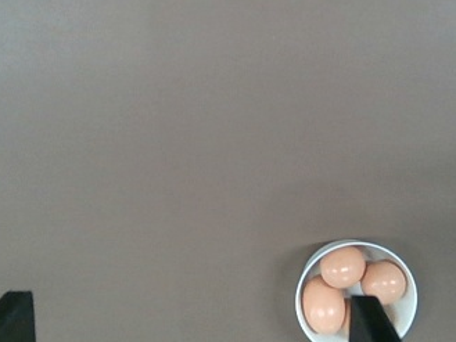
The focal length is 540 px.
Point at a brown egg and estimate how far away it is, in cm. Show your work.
Pixel: (322, 302)
Edges: (324, 280), (324, 333)
Span in pixels = 333 - 280 = 53 px
Physical span ~ 5.0 cm
Distance from the camera = focal length * physical span / span in pixels = 540 * 5.0 / 53 = 50.9 cm
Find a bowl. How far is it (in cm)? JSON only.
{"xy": [402, 310], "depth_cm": 52.8}
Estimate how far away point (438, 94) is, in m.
0.55
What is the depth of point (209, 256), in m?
0.56
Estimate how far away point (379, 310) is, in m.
0.14
